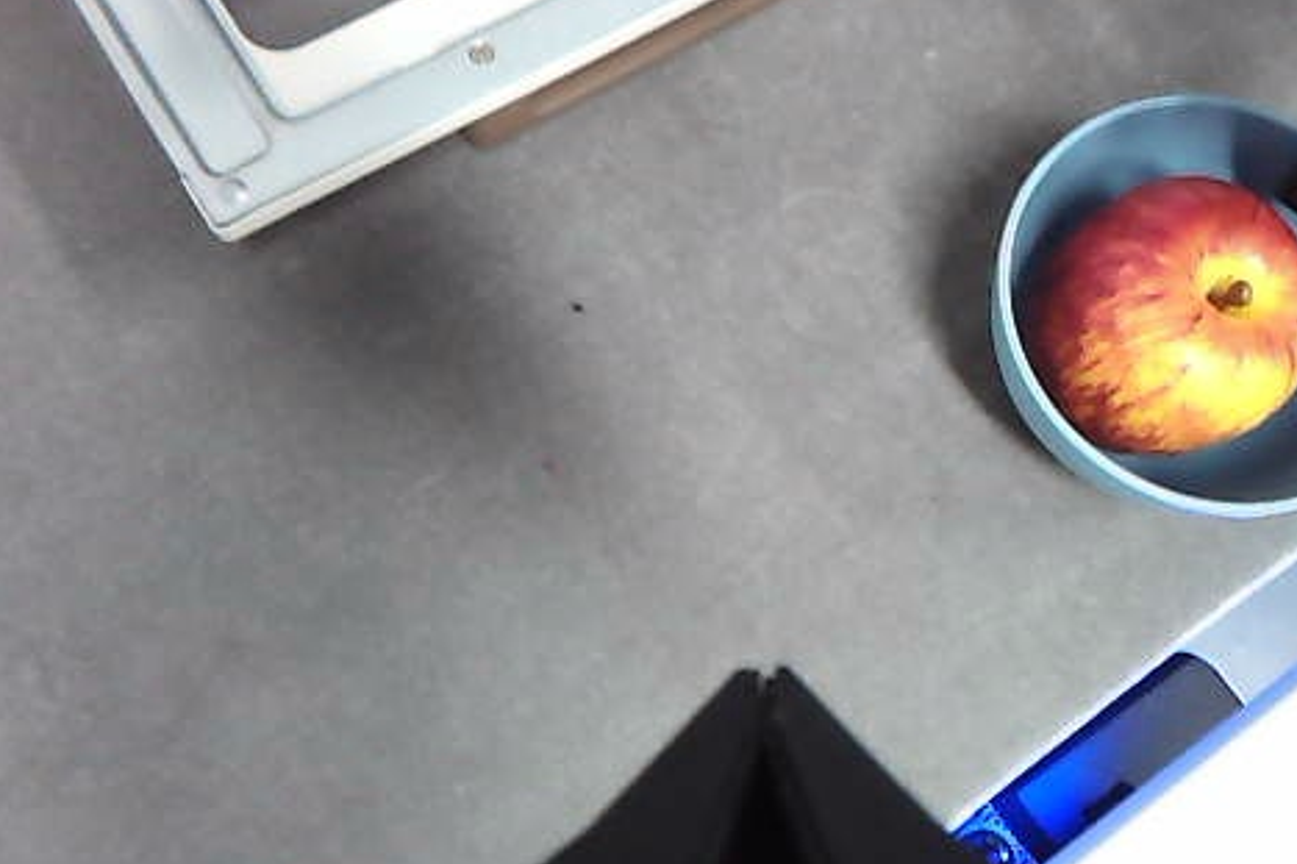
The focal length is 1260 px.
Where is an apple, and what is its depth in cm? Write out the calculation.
Location: (1170, 320)
Endpoints: (1102, 209), (1249, 429)
Apparent size = √((1249 − 1102)² + (429 − 209)²) = 265 px
Actual size ≈ 7.2 cm
Distance from the camera = focal length × actual size / apparent size = 1260 × 7.2 / 265 = 34.2 cm
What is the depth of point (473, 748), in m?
0.34
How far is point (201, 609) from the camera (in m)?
0.34
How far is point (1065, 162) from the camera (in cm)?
35.0
